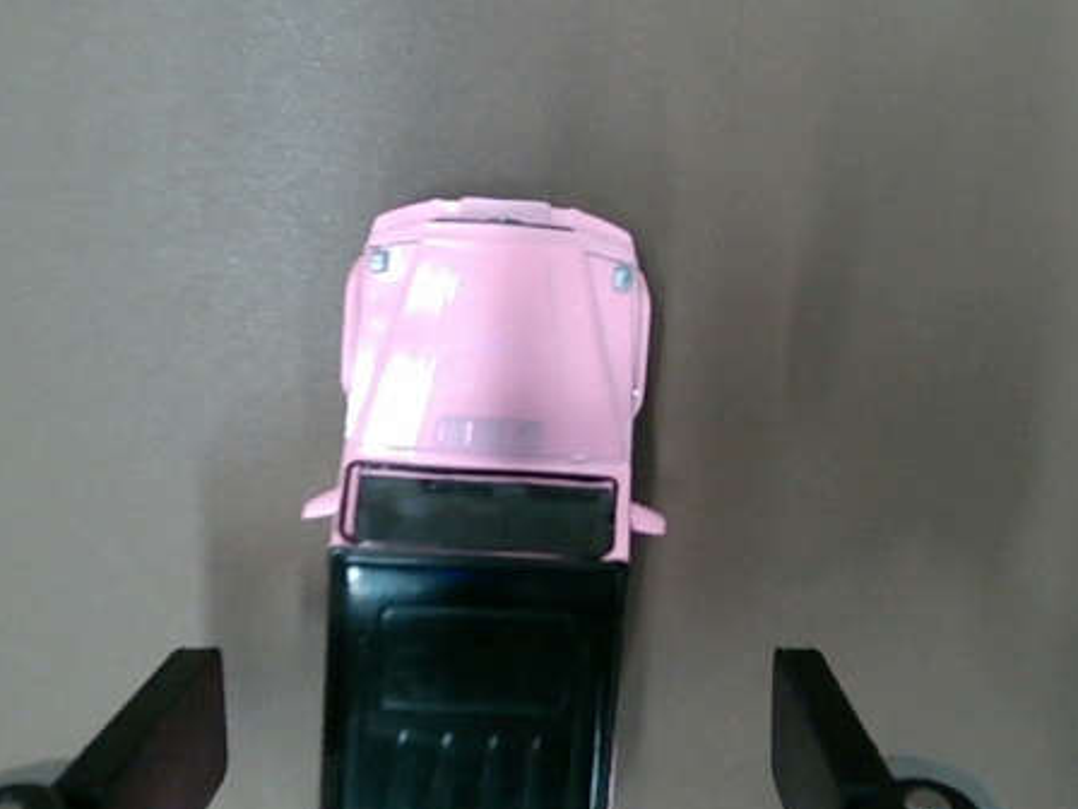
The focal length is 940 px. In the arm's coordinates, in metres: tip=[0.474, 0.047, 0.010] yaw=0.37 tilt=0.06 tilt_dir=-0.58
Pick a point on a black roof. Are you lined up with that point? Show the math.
Black roof: at (475, 716)
Going straight down, the gripper lands at: (499, 669)
Gap right in the image ~ -0.002 m
Gap up in the image ~ 0.007 m (as if seen from straight overhead; perspective puts the point's pixel below the landing spot)
Image right, in the arm's axes = (cos(yaw), sin(yaw)) = (cos(0.37), sin(0.37)) = (0.932, 0.362)
Image up, in the arm's axes = (-sin(yaw), cos(yaw)) = (-0.362, 0.932)
Move = gap right * image right + gap up * image up = -0.002 * (0.932, 0.362) + 0.007 * (-0.362, 0.932) = (-0.004, 0.006) m
Target = tip + move = (0.474, 0.047) + (-0.004, 0.006) = (0.470, 0.053) m
Length of the move = sqrt((-0.004)**2 + 0.006**2) = 0.007 m
Lined up (within 0.02 m)? 0.007 < 0.02, so yes
